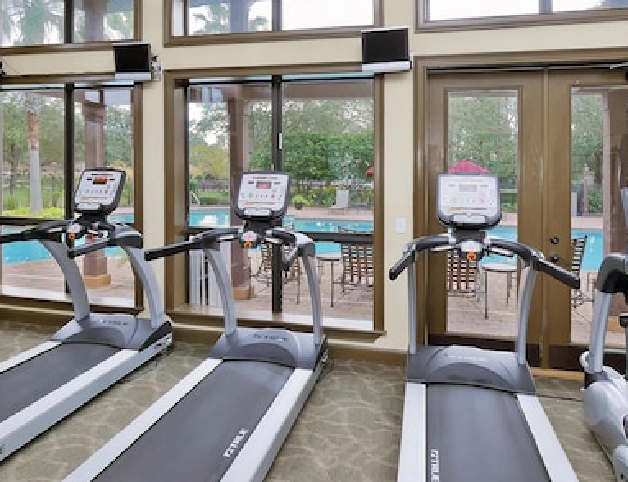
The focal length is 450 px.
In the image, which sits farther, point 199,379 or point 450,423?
point 199,379

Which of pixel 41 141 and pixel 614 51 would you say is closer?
pixel 614 51

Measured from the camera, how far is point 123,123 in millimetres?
4624

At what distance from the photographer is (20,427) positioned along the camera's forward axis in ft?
9.27

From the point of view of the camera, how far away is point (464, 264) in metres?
4.02

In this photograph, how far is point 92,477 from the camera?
7.81 feet

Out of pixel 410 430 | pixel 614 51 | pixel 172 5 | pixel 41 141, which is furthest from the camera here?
pixel 41 141

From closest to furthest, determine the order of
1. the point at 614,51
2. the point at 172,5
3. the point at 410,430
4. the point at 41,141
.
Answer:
the point at 410,430 < the point at 614,51 < the point at 172,5 < the point at 41,141

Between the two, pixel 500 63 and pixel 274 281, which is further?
pixel 274 281

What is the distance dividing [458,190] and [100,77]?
3.63m

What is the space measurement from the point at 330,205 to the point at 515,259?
169 cm

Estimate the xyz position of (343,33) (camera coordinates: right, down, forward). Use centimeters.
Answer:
(26, -182, 373)

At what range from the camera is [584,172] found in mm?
3591

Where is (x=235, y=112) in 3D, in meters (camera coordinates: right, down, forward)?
(-0.78, -1.30, 4.37)

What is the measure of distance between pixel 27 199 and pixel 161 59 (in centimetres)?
235

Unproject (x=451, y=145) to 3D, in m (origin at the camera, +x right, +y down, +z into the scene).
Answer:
(1.20, -0.85, 3.81)

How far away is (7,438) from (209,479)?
49.9 inches

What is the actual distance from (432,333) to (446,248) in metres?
1.25

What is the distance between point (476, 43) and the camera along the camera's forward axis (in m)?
3.48

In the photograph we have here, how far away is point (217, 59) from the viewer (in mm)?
4041

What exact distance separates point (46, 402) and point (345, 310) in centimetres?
249

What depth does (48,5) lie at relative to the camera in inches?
186

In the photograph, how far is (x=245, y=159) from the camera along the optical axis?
4401mm
